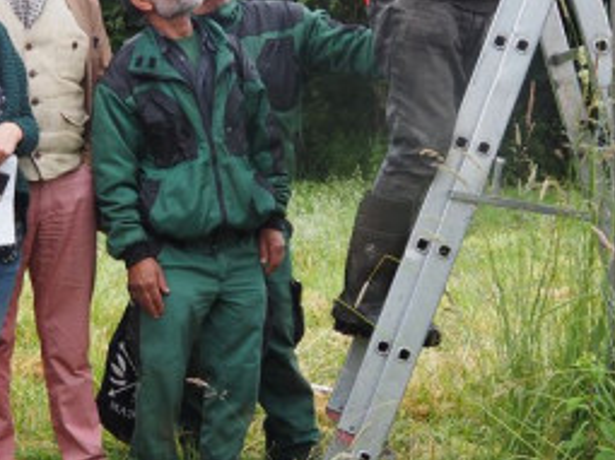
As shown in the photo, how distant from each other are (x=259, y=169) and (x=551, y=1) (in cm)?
134

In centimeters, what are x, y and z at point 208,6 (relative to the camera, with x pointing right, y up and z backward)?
(-39, 88, -479)

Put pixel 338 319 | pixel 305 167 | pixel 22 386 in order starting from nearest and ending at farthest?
pixel 338 319
pixel 22 386
pixel 305 167

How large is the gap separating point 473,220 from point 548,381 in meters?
0.61

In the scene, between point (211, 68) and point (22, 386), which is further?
point (22, 386)

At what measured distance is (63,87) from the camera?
15.5ft

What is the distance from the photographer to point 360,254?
14.2 feet

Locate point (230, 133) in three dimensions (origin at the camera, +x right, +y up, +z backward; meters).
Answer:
(-0.28, 0.35, -4.47)

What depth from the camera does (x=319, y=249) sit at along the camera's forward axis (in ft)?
32.4

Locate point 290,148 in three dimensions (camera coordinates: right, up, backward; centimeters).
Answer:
(-7, 33, -491)

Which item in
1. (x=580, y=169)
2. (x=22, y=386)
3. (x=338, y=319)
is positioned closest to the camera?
(x=580, y=169)

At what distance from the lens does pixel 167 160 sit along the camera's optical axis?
4.45 m

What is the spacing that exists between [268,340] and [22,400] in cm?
163

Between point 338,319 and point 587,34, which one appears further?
point 338,319

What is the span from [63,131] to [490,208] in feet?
5.70

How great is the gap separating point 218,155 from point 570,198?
1307 millimetres

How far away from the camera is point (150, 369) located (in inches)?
177

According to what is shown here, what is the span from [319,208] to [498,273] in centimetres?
849

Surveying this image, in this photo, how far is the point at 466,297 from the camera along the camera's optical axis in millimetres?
6718

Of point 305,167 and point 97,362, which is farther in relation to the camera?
point 305,167

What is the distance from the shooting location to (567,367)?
3.54 meters

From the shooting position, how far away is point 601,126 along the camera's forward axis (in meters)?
3.50

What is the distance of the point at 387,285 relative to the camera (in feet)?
14.5
